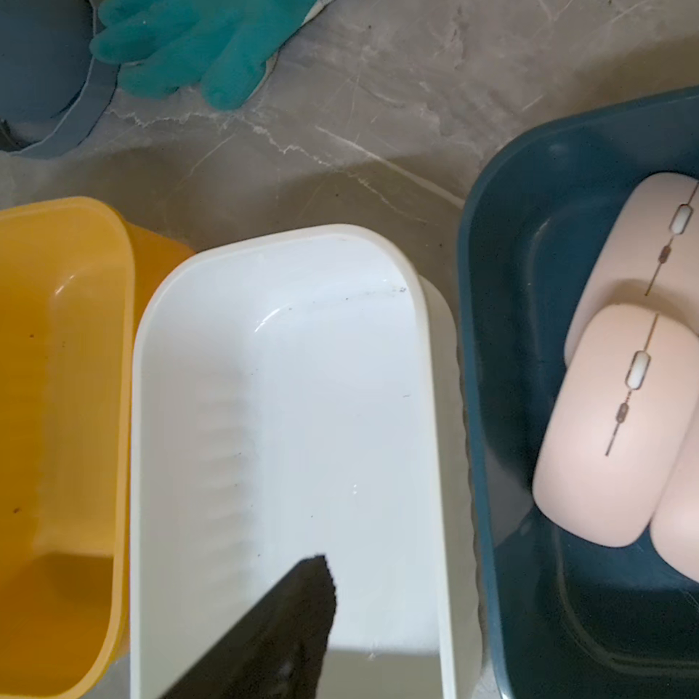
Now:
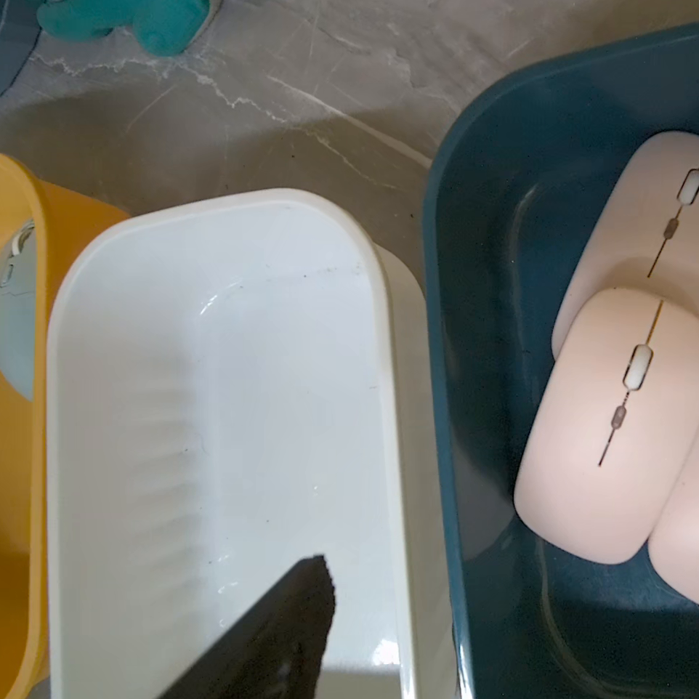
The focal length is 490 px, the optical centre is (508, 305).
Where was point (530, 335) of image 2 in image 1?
[545, 347]
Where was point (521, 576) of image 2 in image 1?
[539, 559]
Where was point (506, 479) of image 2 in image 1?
[525, 471]
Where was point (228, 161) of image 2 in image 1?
[279, 200]
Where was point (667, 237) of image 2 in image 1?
[661, 261]
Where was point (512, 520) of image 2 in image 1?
[531, 509]
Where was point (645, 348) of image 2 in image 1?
[644, 354]
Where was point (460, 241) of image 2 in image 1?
[487, 267]
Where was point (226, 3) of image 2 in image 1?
[279, 65]
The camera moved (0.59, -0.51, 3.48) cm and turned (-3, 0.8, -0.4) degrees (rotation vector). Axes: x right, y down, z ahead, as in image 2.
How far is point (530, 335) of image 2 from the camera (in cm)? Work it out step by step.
Match in image 1: (545, 347)
Lens distortion: small
Without the rotation = (545, 347) rotated by (3, -0.8, 0.4) degrees = (538, 321)
Disparity in y = 321 - 335 = -14 px
Pixels from centre = 321 - 305 = 16 px
Depth = (focal length * move down - pixels from centre * move ahead) / disparity = (490 * (-0.51) - 16 * 3.48) / (-14) = (-249.9 - 55.68) / (-14) = -305.58 / (-14) = 21.8 cm
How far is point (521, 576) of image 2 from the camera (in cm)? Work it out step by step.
Match in image 1: (539, 559)
Lens distortion: small, but non-square pixels can throw off triangulation
Estimated depth: about 20.8 cm
